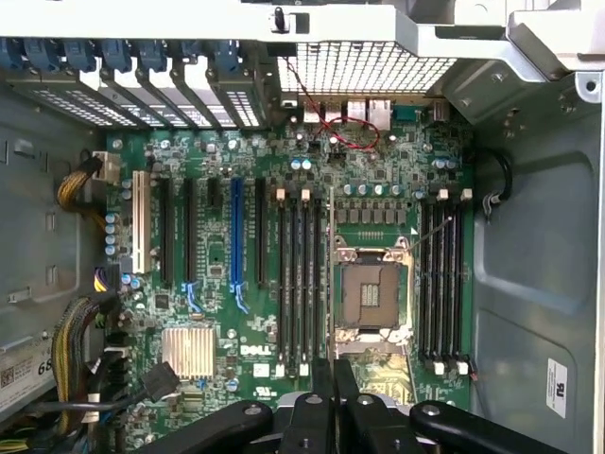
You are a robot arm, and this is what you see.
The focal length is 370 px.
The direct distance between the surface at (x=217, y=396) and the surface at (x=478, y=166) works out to 0.304m.
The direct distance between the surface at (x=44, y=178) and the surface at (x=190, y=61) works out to 0.137m.
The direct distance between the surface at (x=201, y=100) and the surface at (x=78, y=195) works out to 0.134m.
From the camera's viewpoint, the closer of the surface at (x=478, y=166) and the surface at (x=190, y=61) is the surface at (x=190, y=61).
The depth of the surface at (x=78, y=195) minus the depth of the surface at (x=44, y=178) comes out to 0.041m.
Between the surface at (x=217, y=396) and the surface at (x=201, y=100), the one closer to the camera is the surface at (x=201, y=100).
